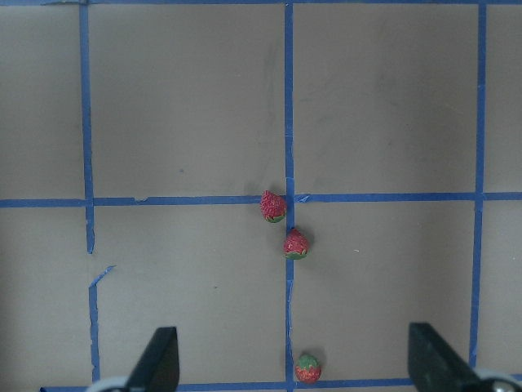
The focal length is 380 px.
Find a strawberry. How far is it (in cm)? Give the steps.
Position in the image: (272, 206)
Edges: (273, 193), (273, 222)
Apparent size = 222 - 193 = 29 px
True size ≈ 3.3 cm
Distance = focal length × true size / apparent size = 380 × 3.3 / 29 = 43.2 cm
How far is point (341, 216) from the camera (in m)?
0.47
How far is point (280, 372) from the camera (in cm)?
47.8
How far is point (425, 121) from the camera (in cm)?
46.0
